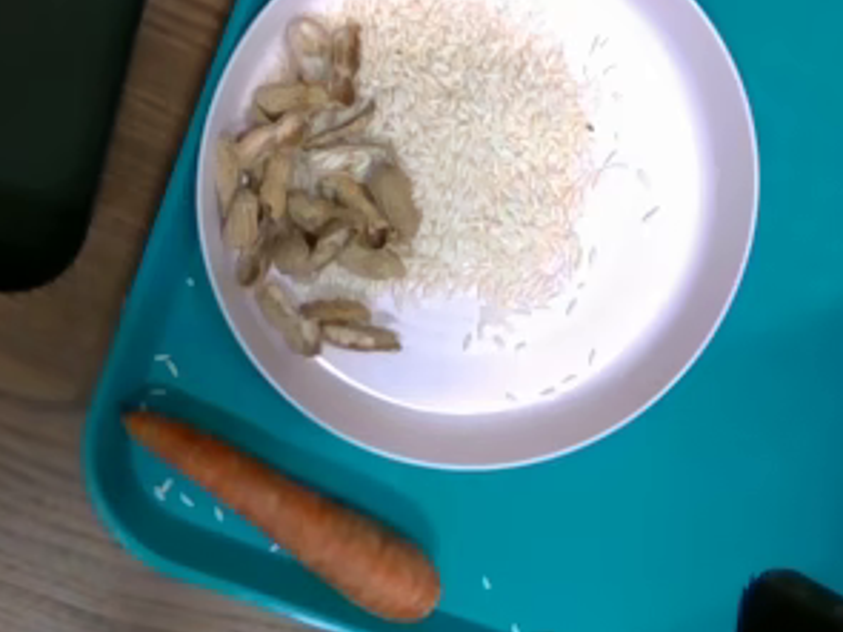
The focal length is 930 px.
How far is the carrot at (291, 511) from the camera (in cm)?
32.5
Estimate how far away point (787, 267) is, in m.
0.334
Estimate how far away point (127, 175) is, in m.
0.324
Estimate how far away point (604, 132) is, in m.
0.322
